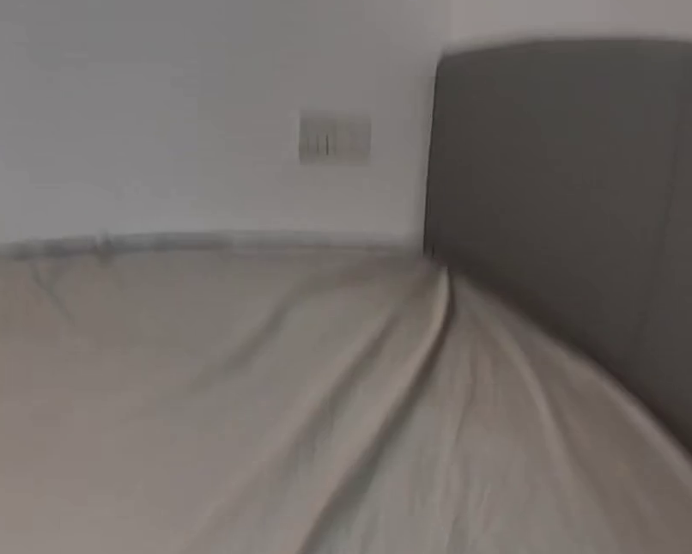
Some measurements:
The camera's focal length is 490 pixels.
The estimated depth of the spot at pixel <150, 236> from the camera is 1142 millimeters.
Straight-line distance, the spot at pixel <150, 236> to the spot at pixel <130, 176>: 159 millimeters.
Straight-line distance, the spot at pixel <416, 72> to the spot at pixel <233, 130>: 500 millimeters.
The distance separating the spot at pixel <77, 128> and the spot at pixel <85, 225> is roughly 244 millimeters.
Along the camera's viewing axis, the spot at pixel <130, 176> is 1094 millimeters out.
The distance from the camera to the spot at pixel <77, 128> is 1027 millimeters.
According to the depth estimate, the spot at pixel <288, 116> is 1179 millimeters from the camera.
